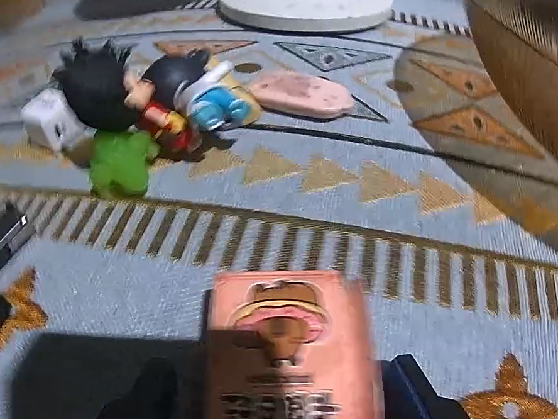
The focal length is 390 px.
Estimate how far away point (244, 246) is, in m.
0.151
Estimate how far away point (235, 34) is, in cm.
26.4
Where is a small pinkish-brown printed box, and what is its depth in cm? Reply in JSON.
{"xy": [291, 368], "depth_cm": 10.3}
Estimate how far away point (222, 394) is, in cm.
9.9
